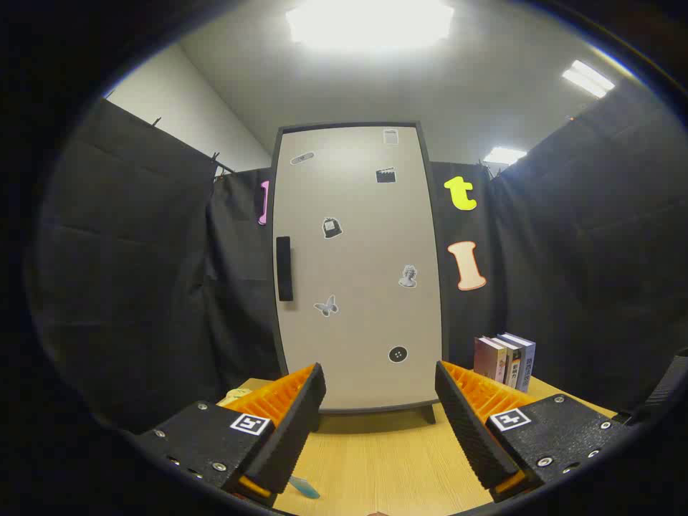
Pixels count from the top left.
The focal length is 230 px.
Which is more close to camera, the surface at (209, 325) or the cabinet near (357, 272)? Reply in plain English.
The cabinet near (357, 272) is closest.
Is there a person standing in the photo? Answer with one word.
No
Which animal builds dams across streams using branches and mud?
The beaver
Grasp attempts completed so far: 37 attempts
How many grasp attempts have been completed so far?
So far, 37 attempts have been completed.
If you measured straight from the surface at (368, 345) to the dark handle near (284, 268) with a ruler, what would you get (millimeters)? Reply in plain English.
Somewhere around 234 millimetres.
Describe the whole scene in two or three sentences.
A pale cabinet-like door with a dark frame and several stickers stands on a light wooden surface, with dark curtains around it. Colourful letter shapes hang on the curtains and a few books stand to the right. Two black gripper fingers with orange inner pads reach in from the bottom.
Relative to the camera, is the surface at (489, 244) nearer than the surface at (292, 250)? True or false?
False
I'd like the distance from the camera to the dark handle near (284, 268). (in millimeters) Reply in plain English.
The camera is 435 millimetres from the dark handle near (284, 268).
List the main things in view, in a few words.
Pale door with stickers, dark curtains, letter shapes, books, ceiling lights, gripper fingers
